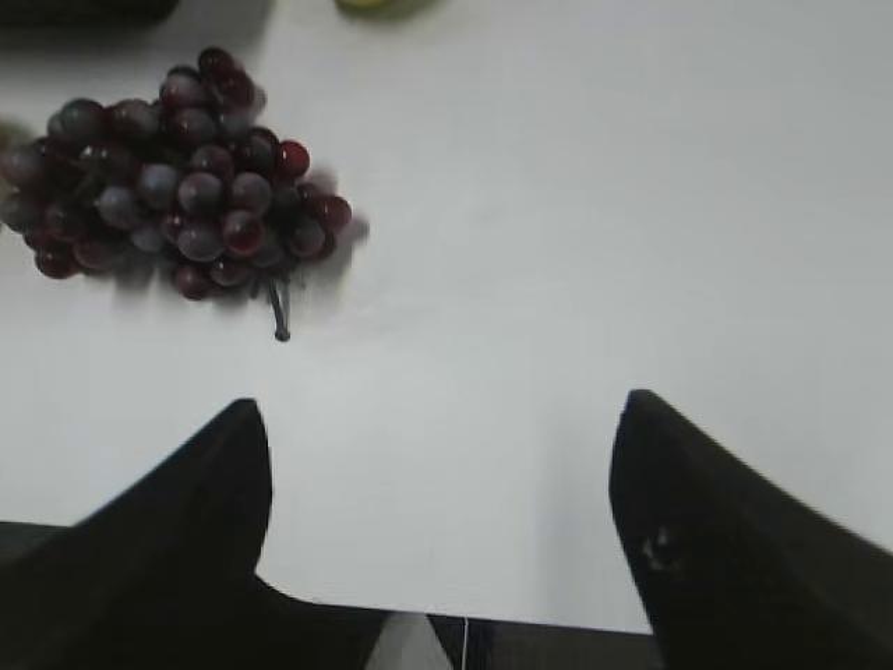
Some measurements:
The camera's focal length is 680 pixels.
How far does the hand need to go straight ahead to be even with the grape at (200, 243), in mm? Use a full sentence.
Projected onto the approach axis, the distance from the fingertips to the grape at (200, 243) comes to 153 mm.
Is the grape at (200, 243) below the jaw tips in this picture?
No.
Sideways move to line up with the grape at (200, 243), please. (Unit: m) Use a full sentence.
For the fingers to line up with the grape at (200, 243), the hand should shift 0.090 m to the left.
